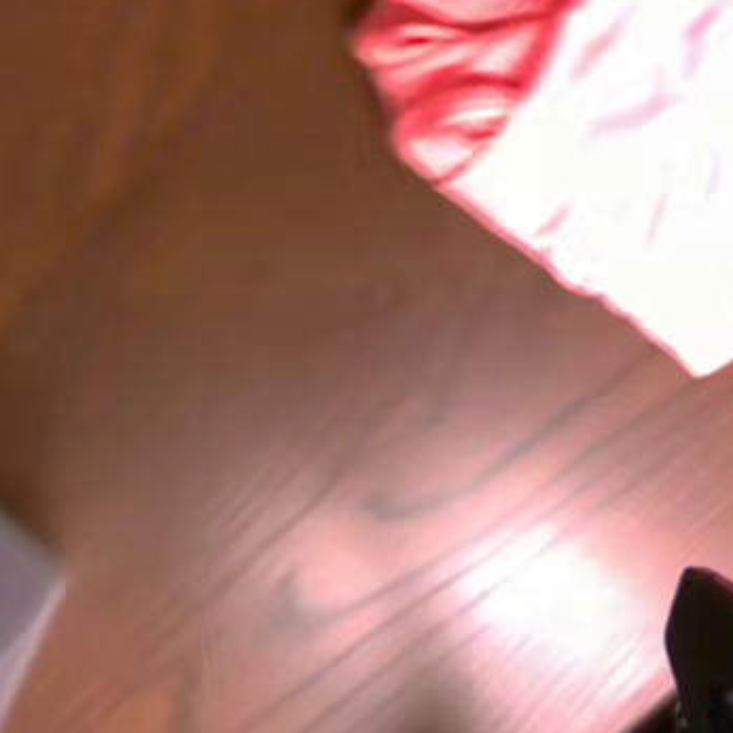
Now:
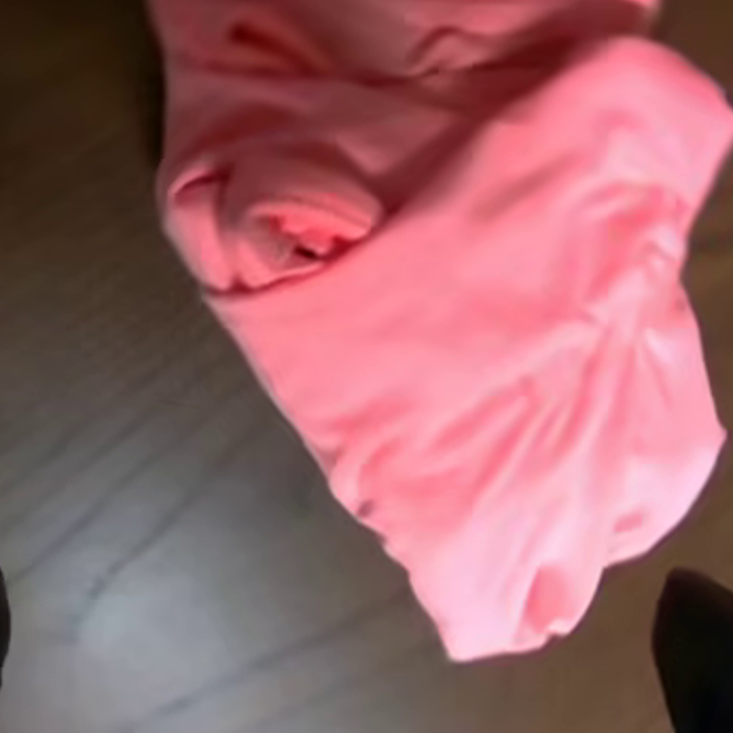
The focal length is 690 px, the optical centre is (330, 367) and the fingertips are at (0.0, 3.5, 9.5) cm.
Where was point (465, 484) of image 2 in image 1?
[644, 238]
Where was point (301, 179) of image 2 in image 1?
[461, 97]
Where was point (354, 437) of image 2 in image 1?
[556, 234]
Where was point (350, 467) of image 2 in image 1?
[562, 255]
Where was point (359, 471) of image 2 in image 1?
[569, 256]
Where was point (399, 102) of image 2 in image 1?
[505, 31]
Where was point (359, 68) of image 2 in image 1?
[476, 24]
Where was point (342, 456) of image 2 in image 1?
[553, 250]
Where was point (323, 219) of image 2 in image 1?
[480, 113]
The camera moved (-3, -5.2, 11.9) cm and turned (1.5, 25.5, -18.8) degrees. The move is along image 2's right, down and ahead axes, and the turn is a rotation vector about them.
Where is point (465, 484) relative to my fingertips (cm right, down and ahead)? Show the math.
In image 1: (644, 238)
Lens distortion: small
With the camera's turn undone = (644, 238) rotated by (-1.5, -25.5, 18.8) degrees = (341, 318)
Shift in y = 318 - 484 = -166 px
Pixels from centre = 318 - 367 = -49 px
Depth = (focal length · move down - pixels from centre · move ahead) / shift = (690 · (-5.2) - (-49) · 11.9) / (-166) = (-3588 - (-583.1)) / (-166) = -3004.9 / (-166) = 18.1 cm
Right of the camera = (x - centre x) · depth / focal length = (465 - 330) · 18.1 / 690 = 3.5 cm
Down from the camera = (y - centre y) · depth / focal length = (484 - 367) · 18.1 / 690 = 3.1 cm
Offset = (right, down, depth) - fingertips = (3.5, 3.1, 18.1) - (0.0, 3.5, 9.5) = (3.5, -0.4, 8.6) cm
Between the fingers? no
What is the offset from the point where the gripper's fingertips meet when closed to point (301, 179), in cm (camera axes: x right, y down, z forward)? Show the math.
In image 1: (461, 97)
Lens distortion: small
With the camera's turn undone = (461, 97) rotated by (-1.5, -25.5, 18.8) degrees = (232, 126)
Shift in x = 232 - 301 = -69 px
Pixels from centre = 232 - 330 = -98 px
Depth = (focal length · move right - pixels from centre · move ahead) / shift = (690 · (-3) - (-98) · 11.9) / (-69) = (-2070 - (-1166.2)) / (-69) = -903.8 / (-69) = 13.1 cm
Right of the camera = (x - centre x) · depth / focal length = (301 - 330) · 13.1 / 690 = -0.6 cm
Down from the camera = (y - centre y) · depth / focal length = (179 - 367) · 13.1 / 690 = -3.6 cm
Offset = (right, down, depth) - fingertips = (-0.6, -3.6, 13.1) - (0.0, 3.5, 9.5) = (-0.6, -7.1, 3.6) cm
Between the fingers? no
